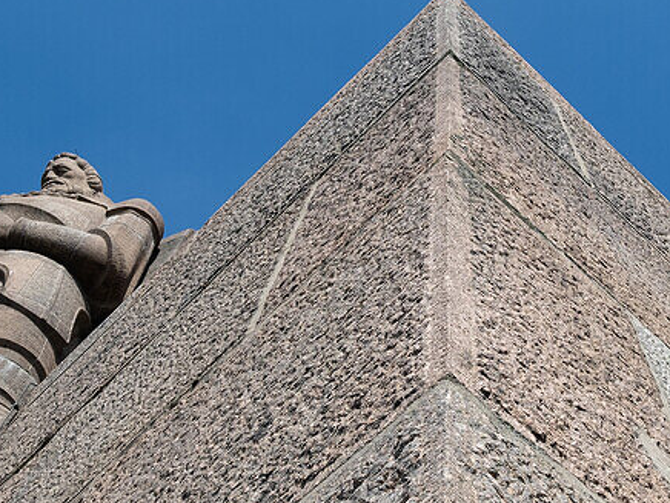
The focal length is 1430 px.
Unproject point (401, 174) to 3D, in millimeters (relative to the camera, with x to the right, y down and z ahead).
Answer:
(123, -141, 2616)

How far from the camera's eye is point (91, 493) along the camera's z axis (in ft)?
8.77

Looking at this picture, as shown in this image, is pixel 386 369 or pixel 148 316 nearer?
pixel 386 369

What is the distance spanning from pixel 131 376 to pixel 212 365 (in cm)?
51

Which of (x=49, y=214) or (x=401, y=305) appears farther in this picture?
(x=49, y=214)

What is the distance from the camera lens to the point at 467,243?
2.26m

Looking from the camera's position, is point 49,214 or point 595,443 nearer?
point 595,443

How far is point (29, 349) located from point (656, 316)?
4.49m

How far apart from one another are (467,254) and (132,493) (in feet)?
2.31

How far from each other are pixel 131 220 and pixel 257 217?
459 cm

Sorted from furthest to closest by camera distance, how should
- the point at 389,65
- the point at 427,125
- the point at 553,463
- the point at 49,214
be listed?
the point at 49,214 → the point at 389,65 → the point at 427,125 → the point at 553,463

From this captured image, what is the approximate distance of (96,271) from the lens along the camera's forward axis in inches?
297

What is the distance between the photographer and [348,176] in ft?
9.58

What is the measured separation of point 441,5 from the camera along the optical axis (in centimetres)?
339

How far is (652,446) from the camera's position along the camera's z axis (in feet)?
7.05

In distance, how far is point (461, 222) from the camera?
2315 millimetres

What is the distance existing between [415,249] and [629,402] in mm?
413

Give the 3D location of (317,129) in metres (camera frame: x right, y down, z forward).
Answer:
(-0.04, -0.30, 3.50)

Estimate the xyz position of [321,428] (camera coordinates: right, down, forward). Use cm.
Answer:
(-2, 25, 201)

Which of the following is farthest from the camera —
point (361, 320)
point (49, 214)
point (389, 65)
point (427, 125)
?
point (49, 214)

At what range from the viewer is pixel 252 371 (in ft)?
8.11

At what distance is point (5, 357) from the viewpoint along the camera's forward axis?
673 centimetres

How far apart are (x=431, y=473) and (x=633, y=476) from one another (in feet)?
1.50
